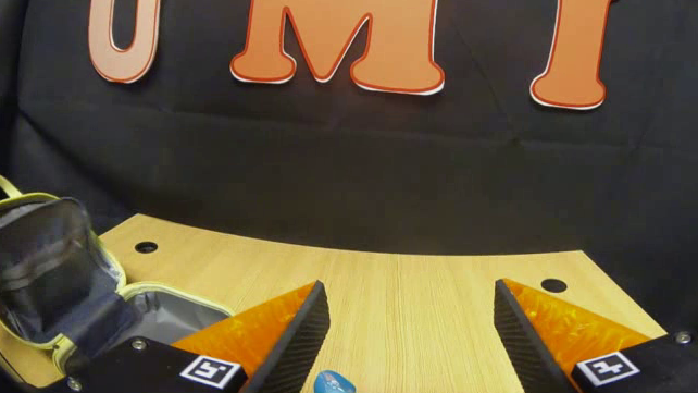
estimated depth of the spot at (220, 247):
70.3 centimetres
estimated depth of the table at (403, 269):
65.9 centimetres
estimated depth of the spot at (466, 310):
53.6 centimetres
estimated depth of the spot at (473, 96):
50.8 centimetres
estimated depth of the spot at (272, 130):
58.7 centimetres
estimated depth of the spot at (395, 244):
68.7 centimetres
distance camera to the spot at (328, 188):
63.6 centimetres
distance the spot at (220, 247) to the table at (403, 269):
37.8 centimetres
